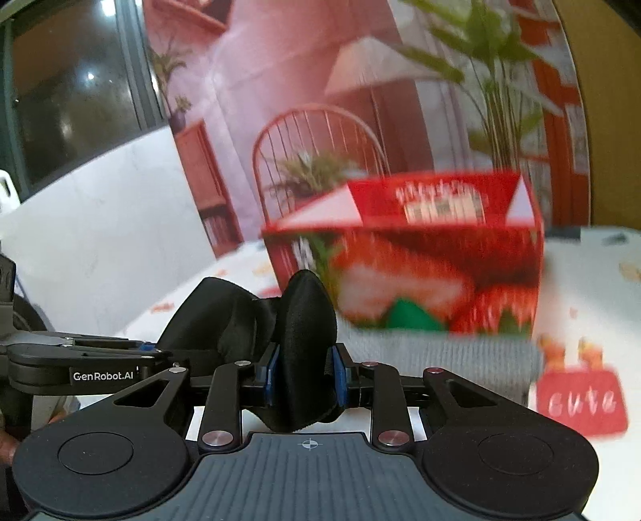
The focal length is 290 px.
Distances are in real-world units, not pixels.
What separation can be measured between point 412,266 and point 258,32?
798 mm

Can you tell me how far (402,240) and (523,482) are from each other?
0.786 feet

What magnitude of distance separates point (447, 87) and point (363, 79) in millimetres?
197

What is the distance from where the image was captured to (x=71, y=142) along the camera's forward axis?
1.041 metres

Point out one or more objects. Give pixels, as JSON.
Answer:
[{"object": "grey knitted cloth", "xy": [441, 361]}]

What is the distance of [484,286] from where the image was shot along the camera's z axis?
22.9 cm

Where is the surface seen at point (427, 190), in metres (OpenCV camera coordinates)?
(0.192, -0.144, 0.434)

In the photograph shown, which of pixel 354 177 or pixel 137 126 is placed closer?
pixel 354 177

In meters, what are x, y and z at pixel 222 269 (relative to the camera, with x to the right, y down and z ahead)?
(-0.188, -0.029, 0.673)

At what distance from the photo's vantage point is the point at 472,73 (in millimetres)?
452

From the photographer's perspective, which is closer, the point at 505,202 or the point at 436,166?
the point at 505,202

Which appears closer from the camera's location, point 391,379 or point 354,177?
point 391,379

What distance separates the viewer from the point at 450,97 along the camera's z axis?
0.510 metres

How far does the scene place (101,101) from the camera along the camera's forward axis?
1.054 metres

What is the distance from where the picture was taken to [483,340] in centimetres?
16.7

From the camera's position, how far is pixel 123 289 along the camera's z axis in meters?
1.196

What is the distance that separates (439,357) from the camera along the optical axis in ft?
0.598

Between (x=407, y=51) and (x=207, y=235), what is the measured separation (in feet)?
3.169
